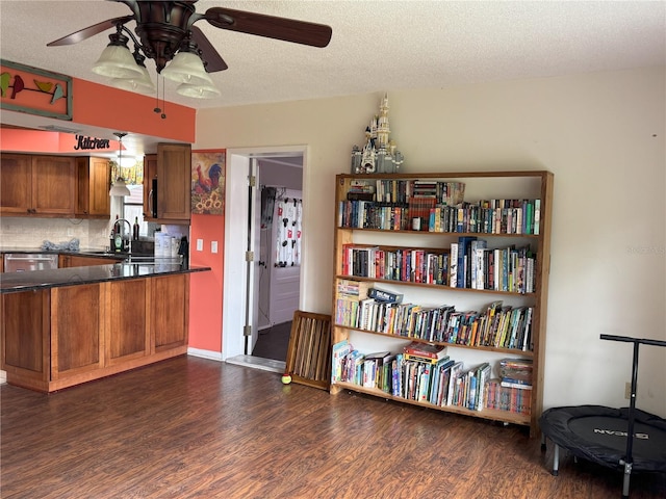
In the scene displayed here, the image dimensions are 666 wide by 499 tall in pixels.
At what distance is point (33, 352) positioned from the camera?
4293mm

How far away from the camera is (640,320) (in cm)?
358

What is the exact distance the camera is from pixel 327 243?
477cm

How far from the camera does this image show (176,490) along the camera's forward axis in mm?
2846

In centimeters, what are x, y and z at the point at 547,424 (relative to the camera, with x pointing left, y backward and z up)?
(-131, -330, -106)

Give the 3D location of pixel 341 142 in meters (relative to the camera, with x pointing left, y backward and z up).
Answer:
(-0.08, -4.65, 0.91)

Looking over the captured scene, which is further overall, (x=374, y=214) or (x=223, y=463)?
(x=374, y=214)

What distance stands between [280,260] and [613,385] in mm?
4288

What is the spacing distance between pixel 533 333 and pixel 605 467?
2.95 ft

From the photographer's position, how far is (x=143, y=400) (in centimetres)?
416

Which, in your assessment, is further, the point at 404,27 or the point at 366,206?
the point at 366,206

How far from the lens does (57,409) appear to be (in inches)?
155

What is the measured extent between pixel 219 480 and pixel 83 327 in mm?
2143

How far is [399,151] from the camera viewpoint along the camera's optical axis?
14.4 ft

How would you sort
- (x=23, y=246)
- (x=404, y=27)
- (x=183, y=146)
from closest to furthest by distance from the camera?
(x=404, y=27) → (x=183, y=146) → (x=23, y=246)

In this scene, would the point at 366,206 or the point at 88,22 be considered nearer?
the point at 88,22

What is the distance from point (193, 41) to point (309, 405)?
2865mm

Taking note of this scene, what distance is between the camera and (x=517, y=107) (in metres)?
3.93

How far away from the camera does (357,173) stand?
14.3 ft

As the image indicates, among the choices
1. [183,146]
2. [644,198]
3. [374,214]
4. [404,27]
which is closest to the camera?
[404,27]

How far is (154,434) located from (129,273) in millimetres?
1729

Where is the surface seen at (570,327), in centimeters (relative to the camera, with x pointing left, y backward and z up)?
(-166, -380, -55)

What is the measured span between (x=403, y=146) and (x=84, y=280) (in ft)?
9.10
